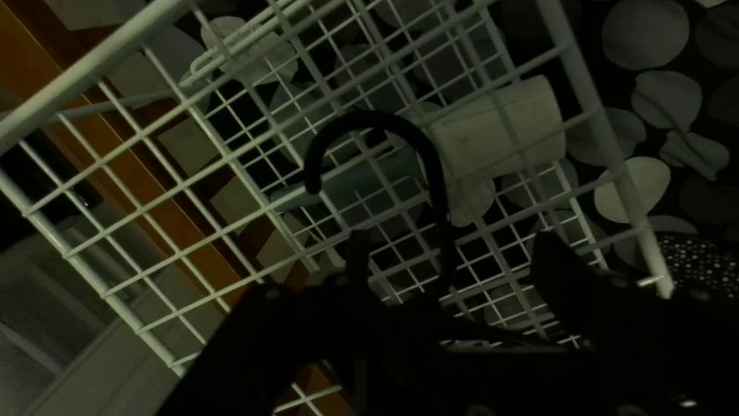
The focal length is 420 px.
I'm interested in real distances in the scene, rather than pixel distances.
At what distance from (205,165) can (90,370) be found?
0.86 m

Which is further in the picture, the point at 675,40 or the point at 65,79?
the point at 675,40

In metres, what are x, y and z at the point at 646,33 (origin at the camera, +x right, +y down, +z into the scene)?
(0.280, -0.181, 0.433)

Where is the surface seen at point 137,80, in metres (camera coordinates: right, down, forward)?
(-0.289, -0.160, 0.522)

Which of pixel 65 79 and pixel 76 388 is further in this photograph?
pixel 76 388

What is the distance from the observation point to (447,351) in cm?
8.7

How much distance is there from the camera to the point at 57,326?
1.30m

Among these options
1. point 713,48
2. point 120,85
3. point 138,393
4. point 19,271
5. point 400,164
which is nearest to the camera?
point 400,164

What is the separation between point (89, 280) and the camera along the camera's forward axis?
22.0 cm

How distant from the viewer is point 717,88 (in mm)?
448

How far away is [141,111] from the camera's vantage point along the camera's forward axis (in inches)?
19.79

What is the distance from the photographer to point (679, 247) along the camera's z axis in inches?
19.15

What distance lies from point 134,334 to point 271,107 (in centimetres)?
102.3

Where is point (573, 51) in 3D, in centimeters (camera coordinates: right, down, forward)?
(7.1, -5.6, 14.9)

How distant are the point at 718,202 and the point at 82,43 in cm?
75.2

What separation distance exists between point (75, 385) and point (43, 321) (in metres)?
0.36

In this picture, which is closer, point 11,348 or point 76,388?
point 76,388

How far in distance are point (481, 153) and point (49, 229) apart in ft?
0.84

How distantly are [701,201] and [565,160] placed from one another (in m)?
0.17

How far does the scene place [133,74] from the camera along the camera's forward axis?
20.38 inches

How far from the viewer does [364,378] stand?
103 mm

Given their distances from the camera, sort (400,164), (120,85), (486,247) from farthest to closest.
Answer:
1. (486,247)
2. (120,85)
3. (400,164)

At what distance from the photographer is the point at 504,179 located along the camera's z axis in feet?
1.74
